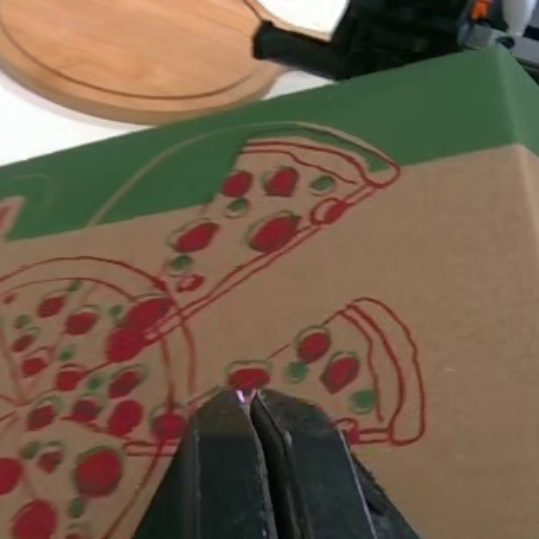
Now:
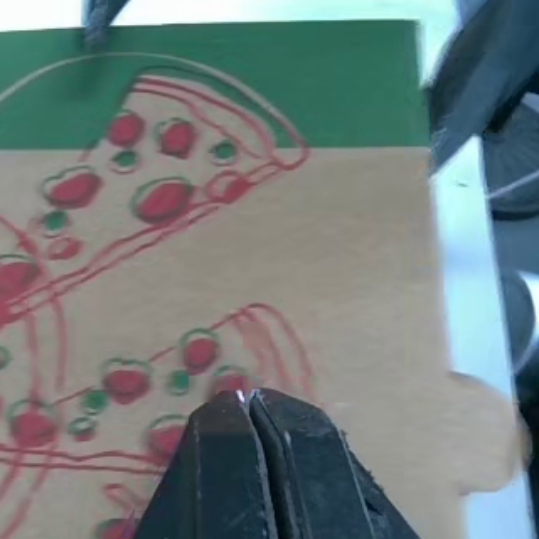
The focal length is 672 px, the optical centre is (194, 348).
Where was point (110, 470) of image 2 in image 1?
hidden
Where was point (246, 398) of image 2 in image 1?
on the gripper
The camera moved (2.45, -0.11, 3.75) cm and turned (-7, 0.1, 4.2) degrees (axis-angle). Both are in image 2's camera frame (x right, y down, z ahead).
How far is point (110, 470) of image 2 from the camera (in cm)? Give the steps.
In image 1: hidden, so can't triangulate
Estimated depth ≈ 10.4 cm
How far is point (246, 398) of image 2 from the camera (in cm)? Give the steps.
In image 1: it moves with the camera, so can't triangulate
Estimated depth ≈ 9.0 cm
